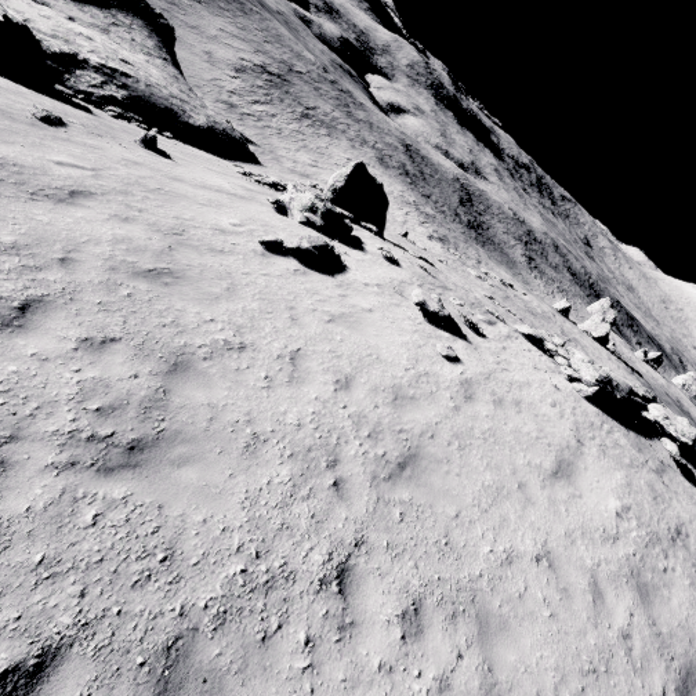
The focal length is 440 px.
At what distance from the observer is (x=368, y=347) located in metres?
9.97

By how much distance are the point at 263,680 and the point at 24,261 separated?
686 centimetres

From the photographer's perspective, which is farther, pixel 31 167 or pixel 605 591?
pixel 31 167

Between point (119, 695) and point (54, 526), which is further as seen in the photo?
point (54, 526)

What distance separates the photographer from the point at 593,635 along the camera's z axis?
7.00 meters

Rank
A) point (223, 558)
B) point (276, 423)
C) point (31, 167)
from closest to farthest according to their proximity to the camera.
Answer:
point (223, 558) < point (276, 423) < point (31, 167)

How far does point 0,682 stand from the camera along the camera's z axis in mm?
3770

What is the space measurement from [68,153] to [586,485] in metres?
14.4

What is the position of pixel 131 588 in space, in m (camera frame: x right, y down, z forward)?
(-2.18, 2.45, 4.67)

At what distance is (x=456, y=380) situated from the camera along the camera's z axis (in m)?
10.4

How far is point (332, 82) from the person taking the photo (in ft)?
250

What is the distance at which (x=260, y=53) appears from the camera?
61309mm

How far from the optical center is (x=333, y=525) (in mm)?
6320

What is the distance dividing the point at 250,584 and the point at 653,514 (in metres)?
9.28

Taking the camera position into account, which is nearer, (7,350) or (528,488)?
(7,350)

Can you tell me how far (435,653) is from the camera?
5638mm

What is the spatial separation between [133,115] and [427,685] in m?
24.7

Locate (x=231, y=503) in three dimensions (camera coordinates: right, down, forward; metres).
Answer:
(-1.50, 2.02, 5.89)

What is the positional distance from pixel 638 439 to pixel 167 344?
1248cm

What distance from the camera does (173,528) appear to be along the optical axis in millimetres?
5298

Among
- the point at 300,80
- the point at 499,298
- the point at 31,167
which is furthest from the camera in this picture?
the point at 300,80

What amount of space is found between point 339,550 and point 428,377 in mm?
4853

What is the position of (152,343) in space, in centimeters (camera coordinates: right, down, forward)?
(-309, -9, 726)
